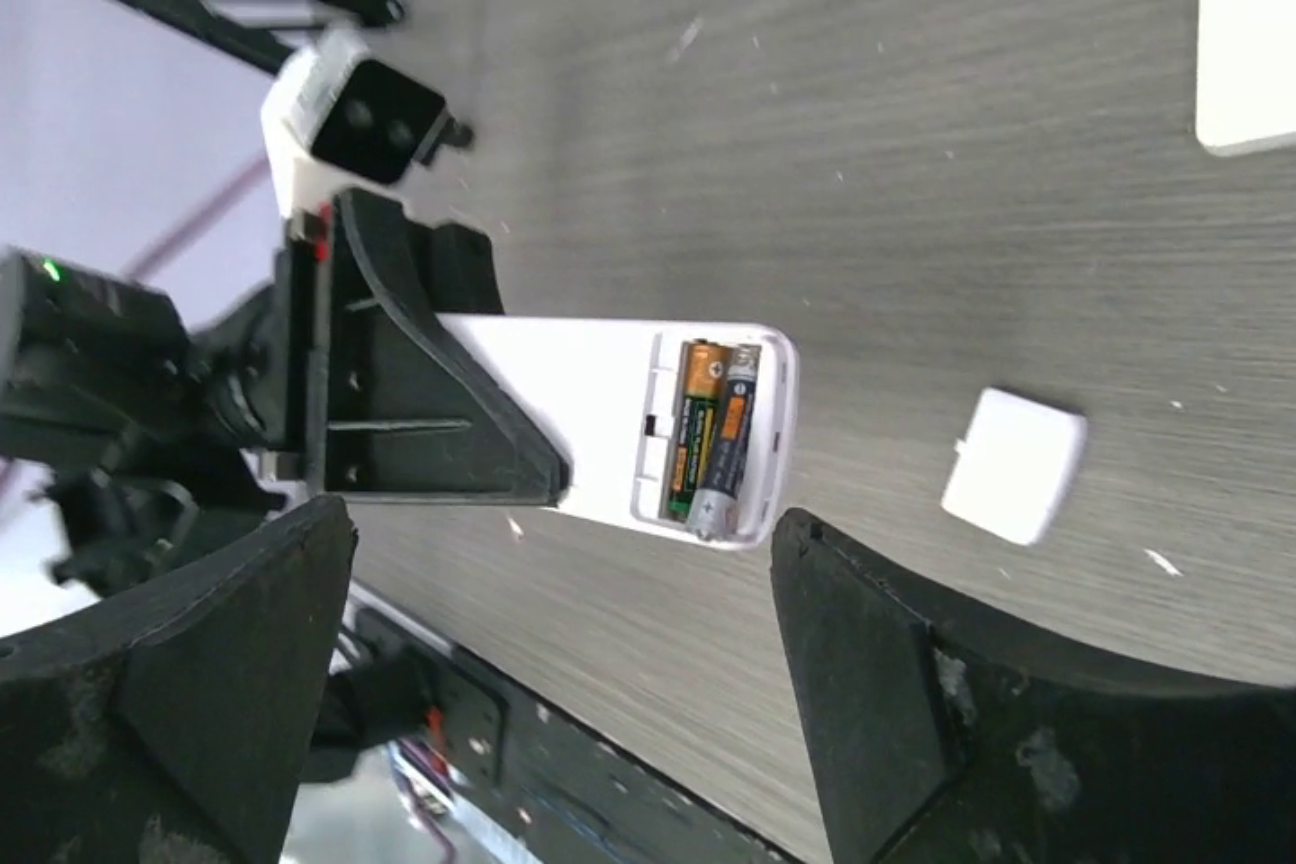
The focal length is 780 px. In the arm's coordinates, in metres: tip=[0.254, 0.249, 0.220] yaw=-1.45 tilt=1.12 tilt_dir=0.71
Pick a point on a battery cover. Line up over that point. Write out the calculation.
Battery cover: at (1017, 467)
Spot straight below the gripper: (724, 501)
Error right in the image ≈ 0.011 m
Error up in the image ≈ 0.001 m
Image right, in the arm's axes = (cos(yaw), sin(yaw)) = (cos(-1.45), sin(-1.45)) = (0.121, -0.993)
Image up, in the arm's axes = (-sin(yaw), cos(yaw)) = (0.993, 0.121)
Move = error right × image right + error up × image up = 0.011 × (0.121, -0.993) + 0.001 × (0.993, 0.121) = (0.002, -0.011) m
New position = tip + move = (0.254, 0.249) + (0.002, -0.011) = (0.256, 0.238) m
Distance to move = √(0.002² + (-0.011)²) = 0.011 m
Already lined up (within 0.02 m)? 0.011 < 0.02, so yes
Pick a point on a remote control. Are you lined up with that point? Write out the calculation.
Remote control: at (564, 432)
Spot straight below the gripper: (724, 501)
Error right in the image ≈ -0.049 m
Error up in the image ≈ 0.014 m
Image right, in the arm's axes = (cos(yaw), sin(yaw)) = (cos(-1.45), sin(-1.45)) = (0.121, -0.993)
Image up, in the arm's axes = (-sin(yaw), cos(yaw)) = (0.993, 0.121)
Move = error right × image right + error up × image up = -0.049 × (0.121, -0.993) + 0.014 × (0.993, 0.121) = (0.008, 0.050) m
New position = tip + move = (0.254, 0.249) + (0.008, 0.050) = (0.262, 0.299) m
Distance to move = √(0.008² + 0.050²) = 0.051 m
Lined up (within 0.02 m)? 0.051 ≥ 0.02, so no
